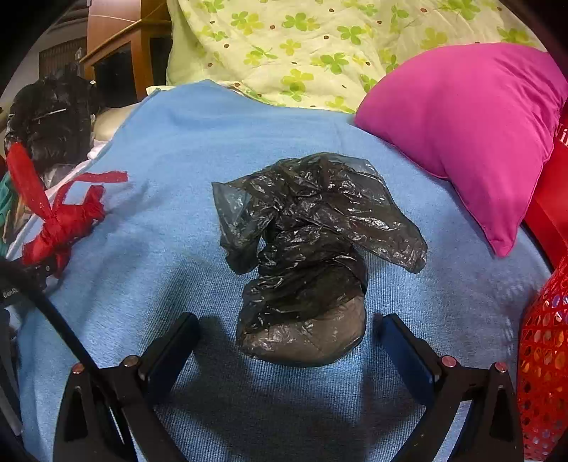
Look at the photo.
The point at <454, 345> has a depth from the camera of 3.6 in.
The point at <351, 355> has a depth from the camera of 3.7 in.
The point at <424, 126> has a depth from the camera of 8.0 in.
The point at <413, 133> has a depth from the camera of 8.9 in.
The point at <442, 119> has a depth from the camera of 6.8 in.
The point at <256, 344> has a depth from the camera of 3.3 in.
